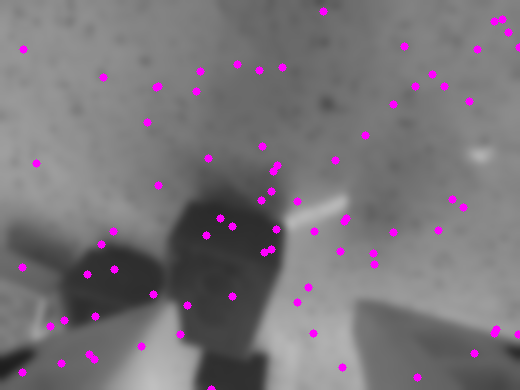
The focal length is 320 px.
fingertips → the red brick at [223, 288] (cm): 1.5
